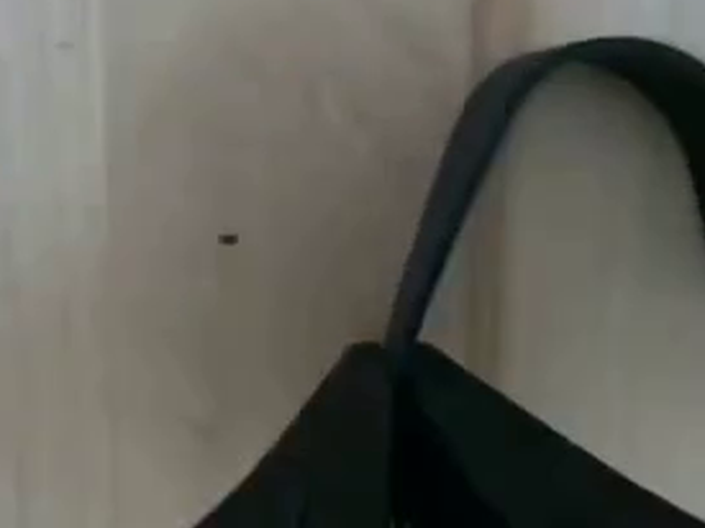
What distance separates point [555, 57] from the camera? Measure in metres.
0.106
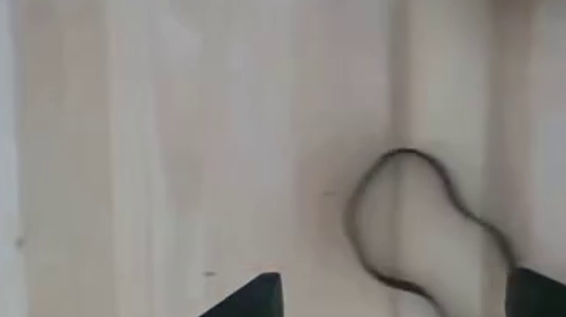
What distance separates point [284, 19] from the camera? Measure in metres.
0.258
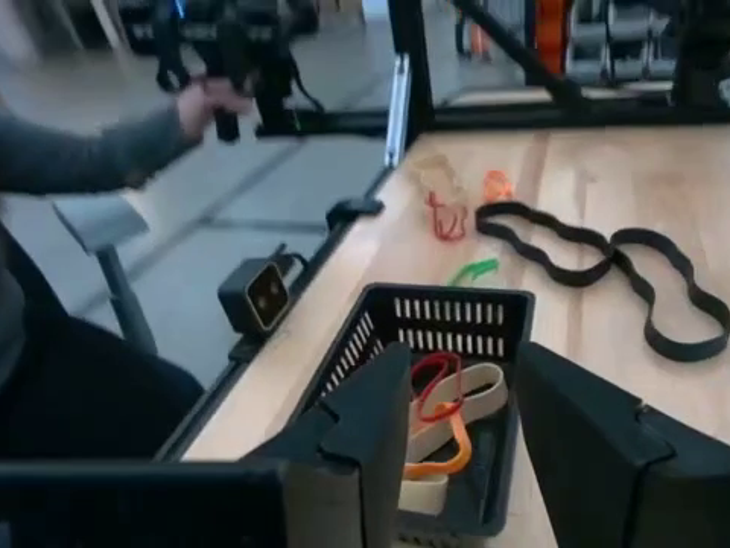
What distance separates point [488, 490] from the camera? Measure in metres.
0.242
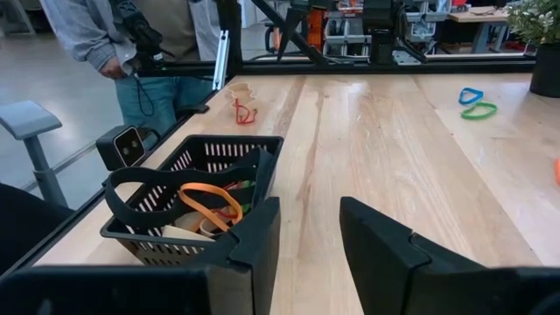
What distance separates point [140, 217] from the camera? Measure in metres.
0.210
